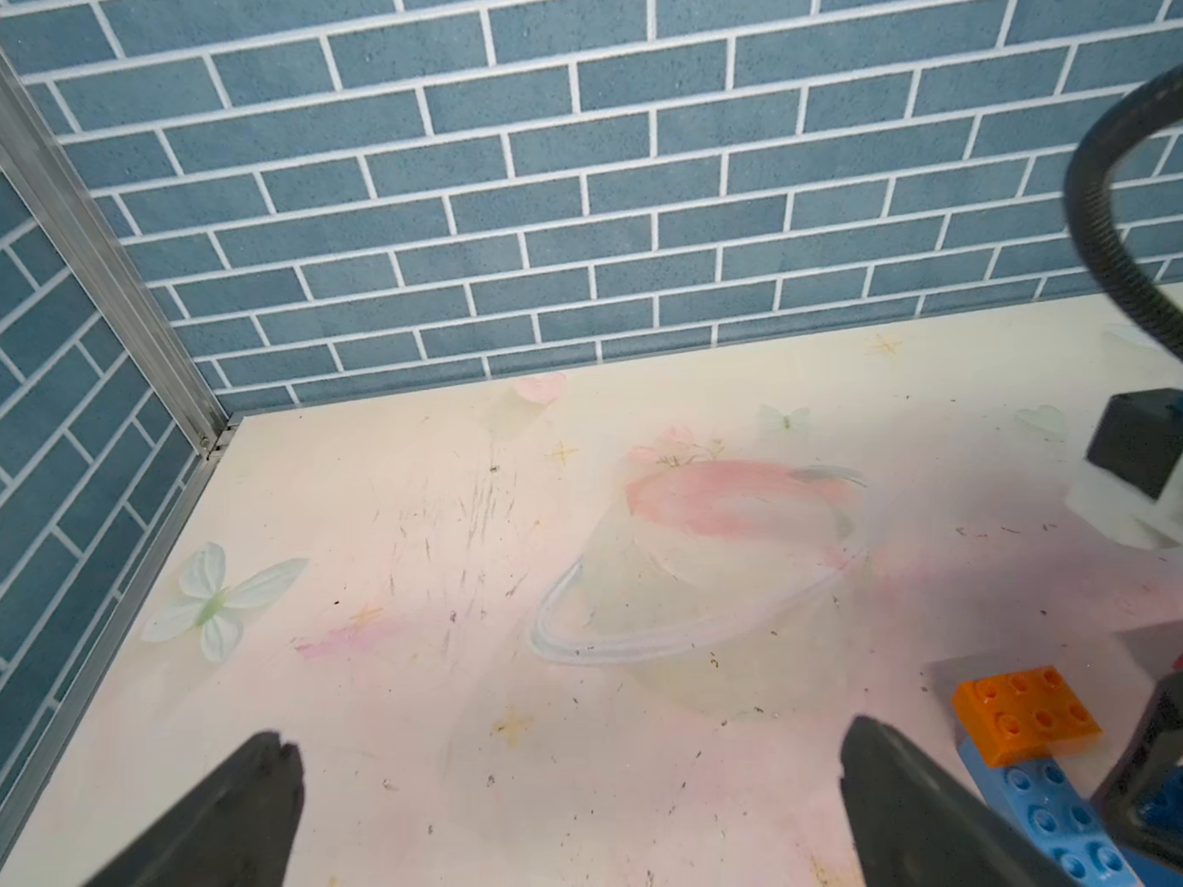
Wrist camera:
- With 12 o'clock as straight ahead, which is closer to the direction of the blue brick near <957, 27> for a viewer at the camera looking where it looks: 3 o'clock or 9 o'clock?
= 3 o'clock
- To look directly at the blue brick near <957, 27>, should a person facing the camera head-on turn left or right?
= left
